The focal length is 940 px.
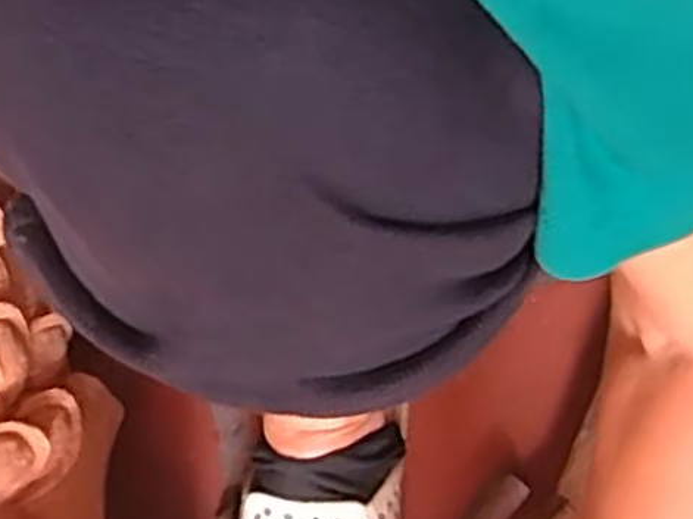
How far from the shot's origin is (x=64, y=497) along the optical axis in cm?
46.9

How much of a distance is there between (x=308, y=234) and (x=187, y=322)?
3.4 cm

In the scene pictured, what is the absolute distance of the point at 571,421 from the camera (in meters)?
0.531

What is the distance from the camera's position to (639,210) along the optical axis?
0.203m

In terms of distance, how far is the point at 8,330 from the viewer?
0.459 metres

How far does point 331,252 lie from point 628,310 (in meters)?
0.195

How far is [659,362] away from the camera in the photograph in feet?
1.026

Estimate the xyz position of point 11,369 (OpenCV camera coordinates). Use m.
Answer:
(-0.150, 0.052, 0.456)

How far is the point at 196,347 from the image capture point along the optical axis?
0.602ft

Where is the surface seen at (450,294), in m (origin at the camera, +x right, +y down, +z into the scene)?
(0.022, 0.007, 0.192)

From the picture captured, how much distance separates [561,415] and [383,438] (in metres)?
0.106

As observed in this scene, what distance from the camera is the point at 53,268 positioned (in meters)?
0.216

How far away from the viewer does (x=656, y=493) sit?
303 millimetres

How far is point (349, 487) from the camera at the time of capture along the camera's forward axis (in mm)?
506

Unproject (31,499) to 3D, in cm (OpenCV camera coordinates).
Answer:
(-14.4, 11.2, 45.7)
